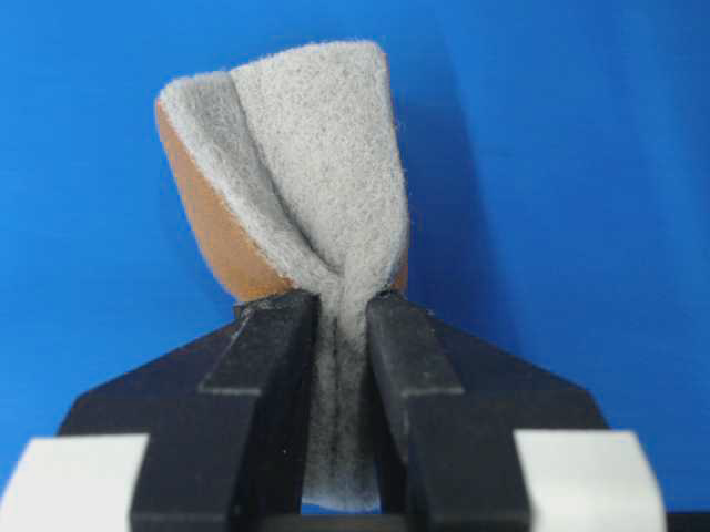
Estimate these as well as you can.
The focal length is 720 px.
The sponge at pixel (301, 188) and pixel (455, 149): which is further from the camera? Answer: pixel (455, 149)
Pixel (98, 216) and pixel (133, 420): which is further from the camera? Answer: pixel (98, 216)
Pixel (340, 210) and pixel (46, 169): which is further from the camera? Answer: pixel (46, 169)
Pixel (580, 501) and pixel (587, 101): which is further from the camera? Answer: pixel (587, 101)
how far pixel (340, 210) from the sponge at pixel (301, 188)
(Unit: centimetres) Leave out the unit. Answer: 1.0
